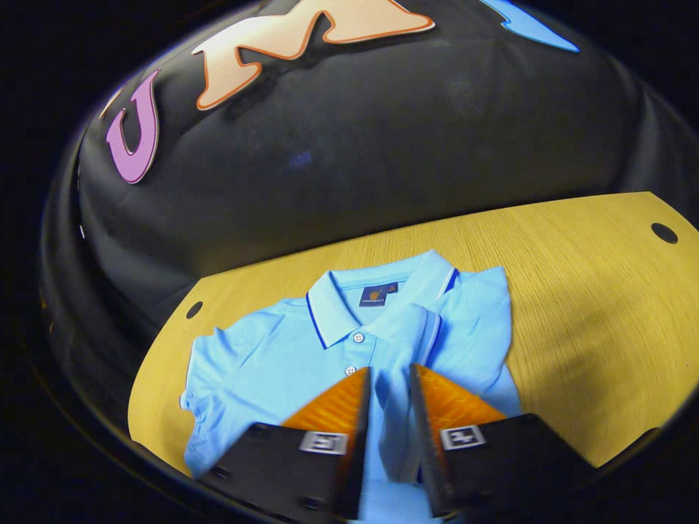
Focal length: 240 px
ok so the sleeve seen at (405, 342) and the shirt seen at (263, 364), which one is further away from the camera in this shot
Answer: shirt
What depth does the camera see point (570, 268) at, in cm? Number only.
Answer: 14.8
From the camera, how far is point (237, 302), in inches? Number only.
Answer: 13.6
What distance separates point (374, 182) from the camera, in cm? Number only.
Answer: 28.9
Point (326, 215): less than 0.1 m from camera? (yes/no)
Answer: no
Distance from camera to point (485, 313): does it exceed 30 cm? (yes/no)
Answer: no
